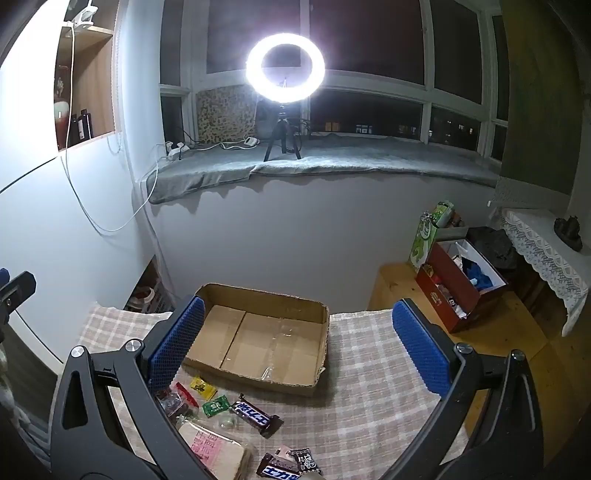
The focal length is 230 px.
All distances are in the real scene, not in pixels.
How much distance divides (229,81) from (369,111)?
91.1 centimetres

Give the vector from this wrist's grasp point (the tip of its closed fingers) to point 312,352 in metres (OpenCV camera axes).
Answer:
(0.027, 0.176, 0.238)

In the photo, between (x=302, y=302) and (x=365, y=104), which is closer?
(x=302, y=302)

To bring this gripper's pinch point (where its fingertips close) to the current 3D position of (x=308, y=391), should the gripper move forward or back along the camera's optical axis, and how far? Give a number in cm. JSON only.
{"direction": "forward", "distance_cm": 14.6}

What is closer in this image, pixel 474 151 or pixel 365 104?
pixel 365 104

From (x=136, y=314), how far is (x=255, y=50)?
851 mm

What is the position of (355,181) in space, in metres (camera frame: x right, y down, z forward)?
(0.201, -0.176, 0.743)

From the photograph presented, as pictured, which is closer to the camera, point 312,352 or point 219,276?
point 312,352

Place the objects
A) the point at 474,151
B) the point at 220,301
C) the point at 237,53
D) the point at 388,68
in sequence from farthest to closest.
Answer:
the point at 474,151 → the point at 388,68 → the point at 237,53 → the point at 220,301

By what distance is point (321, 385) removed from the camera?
1.035ft

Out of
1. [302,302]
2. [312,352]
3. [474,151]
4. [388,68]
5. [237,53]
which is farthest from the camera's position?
[474,151]

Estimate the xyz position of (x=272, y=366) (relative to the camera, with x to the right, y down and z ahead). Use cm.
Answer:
(-4.1, 22.8, 34.4)

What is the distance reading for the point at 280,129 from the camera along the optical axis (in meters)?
0.751

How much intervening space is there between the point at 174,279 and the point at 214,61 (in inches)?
50.96

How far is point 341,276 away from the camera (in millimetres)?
956

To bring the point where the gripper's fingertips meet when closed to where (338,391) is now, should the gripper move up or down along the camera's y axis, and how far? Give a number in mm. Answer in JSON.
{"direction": "down", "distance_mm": 223}

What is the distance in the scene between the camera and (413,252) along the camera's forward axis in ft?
2.973

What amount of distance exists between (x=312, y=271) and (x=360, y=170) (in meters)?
0.447

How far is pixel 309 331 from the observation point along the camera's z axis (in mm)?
405

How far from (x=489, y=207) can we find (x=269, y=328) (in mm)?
1141

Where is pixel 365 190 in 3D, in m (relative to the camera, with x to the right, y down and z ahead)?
(0.242, -0.151, 0.761)

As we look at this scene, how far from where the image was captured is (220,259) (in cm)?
86.7

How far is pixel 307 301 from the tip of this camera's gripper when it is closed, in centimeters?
29.1

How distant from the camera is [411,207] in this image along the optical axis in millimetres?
806

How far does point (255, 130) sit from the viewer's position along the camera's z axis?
1210 millimetres

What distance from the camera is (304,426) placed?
251mm

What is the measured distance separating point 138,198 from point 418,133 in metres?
1.742
